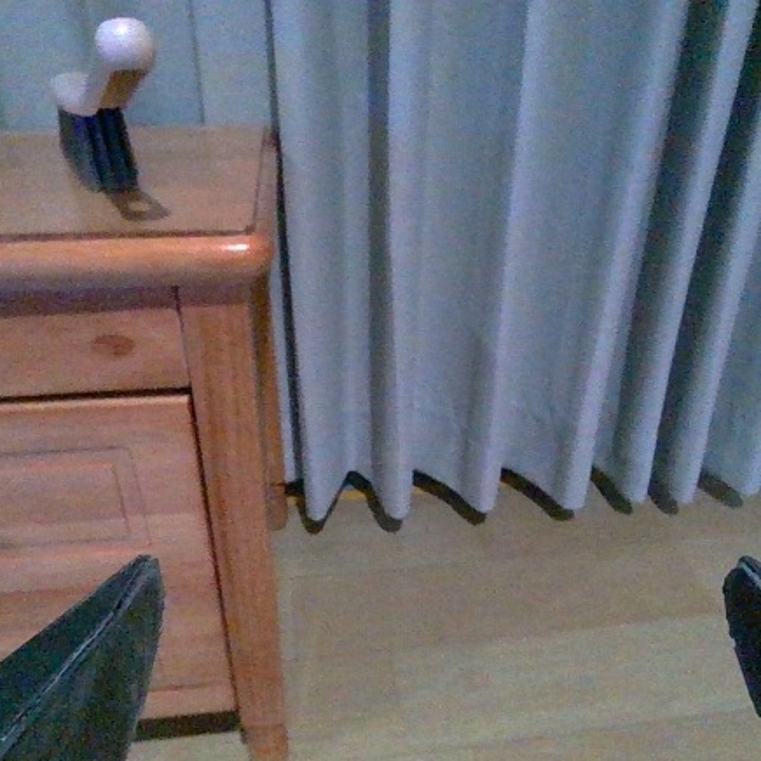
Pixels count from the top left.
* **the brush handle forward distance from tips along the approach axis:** 38.9 centimetres
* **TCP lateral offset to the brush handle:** 16.3 centimetres to the left
